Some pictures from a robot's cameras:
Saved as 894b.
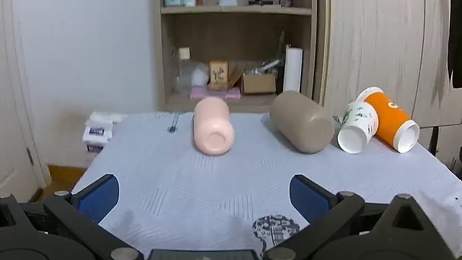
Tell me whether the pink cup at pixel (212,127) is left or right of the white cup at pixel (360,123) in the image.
left
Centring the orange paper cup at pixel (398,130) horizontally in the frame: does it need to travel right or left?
left
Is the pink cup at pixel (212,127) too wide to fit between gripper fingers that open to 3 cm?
Yes
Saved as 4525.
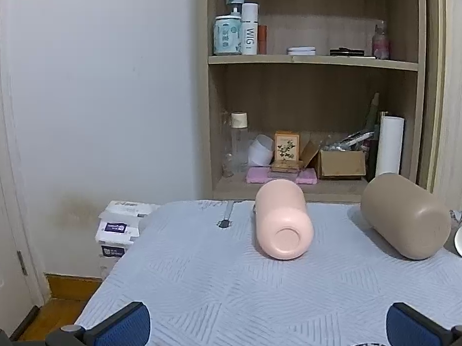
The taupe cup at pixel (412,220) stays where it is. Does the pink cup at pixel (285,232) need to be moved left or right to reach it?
right
